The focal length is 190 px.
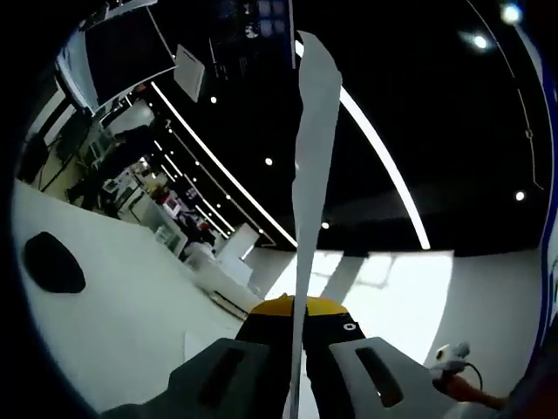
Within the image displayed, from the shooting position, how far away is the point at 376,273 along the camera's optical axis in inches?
113.25

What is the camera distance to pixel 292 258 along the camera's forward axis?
5137mm

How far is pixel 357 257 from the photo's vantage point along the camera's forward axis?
349.3cm

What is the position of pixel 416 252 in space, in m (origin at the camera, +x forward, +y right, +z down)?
(2.587, 2.060, 0.726)

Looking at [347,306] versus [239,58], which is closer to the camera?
[239,58]

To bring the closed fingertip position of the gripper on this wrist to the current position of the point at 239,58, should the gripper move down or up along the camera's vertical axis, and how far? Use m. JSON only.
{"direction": "up", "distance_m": 0.538}

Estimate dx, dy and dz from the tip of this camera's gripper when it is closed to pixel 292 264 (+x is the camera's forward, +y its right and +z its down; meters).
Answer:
(4.826, -0.076, 1.442)

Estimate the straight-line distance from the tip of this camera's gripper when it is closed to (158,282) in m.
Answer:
0.446

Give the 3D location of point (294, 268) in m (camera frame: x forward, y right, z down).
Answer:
(4.760, -0.029, 1.559)

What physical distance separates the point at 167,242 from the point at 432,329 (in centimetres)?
289.1

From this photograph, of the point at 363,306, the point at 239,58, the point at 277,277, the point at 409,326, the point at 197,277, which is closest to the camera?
the point at 239,58

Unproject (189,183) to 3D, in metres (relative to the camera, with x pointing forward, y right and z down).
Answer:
(2.791, -1.831, -0.454)

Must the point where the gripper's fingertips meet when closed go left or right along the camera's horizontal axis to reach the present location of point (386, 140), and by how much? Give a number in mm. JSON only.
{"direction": "right", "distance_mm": 1065}

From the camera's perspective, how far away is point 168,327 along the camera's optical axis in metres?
0.211

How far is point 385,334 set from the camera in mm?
1903

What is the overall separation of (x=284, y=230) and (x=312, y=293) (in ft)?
6.073

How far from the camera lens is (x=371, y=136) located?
1.566 m

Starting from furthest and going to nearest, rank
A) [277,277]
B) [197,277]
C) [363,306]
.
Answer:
[277,277] → [363,306] → [197,277]

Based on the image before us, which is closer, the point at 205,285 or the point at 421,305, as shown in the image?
the point at 205,285

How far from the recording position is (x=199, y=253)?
7.015 ft

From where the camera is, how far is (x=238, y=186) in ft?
13.543

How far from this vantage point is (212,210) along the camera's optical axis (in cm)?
563.9

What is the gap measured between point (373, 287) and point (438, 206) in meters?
1.668

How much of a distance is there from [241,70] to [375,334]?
9.974ft

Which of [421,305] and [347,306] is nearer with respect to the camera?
[421,305]

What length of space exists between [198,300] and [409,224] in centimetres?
289.0

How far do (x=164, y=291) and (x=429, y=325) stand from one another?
2696 mm
